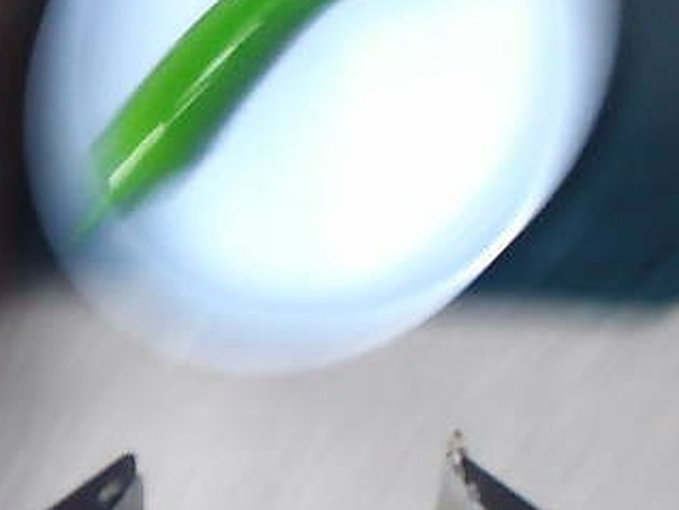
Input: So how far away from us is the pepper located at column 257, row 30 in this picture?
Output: Around 33.0cm.
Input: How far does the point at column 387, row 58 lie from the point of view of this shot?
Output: Looks like 33.3cm.
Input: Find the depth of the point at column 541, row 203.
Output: Maybe 31.2cm.
